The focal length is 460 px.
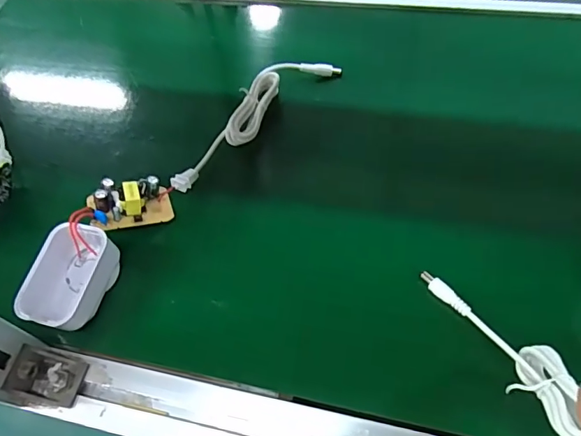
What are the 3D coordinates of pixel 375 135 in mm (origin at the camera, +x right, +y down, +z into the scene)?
(82, -80, 446)

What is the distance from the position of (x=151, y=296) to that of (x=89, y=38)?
33.3 centimetres

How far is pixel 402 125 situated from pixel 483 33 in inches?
7.24

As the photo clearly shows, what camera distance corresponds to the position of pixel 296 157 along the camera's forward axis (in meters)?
0.431

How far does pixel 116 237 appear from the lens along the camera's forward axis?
346 millimetres

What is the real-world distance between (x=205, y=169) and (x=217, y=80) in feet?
0.779

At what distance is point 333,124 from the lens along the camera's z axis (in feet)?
1.458

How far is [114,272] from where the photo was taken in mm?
339

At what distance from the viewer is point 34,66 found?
0.496m

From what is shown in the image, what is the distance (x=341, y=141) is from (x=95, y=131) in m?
0.231

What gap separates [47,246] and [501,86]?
0.493 meters

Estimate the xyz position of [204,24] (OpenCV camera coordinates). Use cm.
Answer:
(-10.3, -23.2, 55.6)

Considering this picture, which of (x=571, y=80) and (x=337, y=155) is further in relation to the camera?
(x=571, y=80)

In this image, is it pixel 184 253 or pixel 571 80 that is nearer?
pixel 184 253

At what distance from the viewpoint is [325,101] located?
0.448m

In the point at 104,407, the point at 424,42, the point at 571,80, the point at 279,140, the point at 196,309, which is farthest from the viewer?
the point at 424,42

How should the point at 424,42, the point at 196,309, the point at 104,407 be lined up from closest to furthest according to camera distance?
the point at 104,407 < the point at 196,309 < the point at 424,42

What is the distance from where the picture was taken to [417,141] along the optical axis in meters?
0.445

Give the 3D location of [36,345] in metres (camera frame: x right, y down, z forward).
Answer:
(-0.162, 0.082, 0.296)

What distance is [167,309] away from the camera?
35.1 centimetres

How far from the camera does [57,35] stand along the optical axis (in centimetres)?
52.3

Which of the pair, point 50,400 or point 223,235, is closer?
point 50,400

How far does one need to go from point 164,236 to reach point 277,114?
0.508 ft
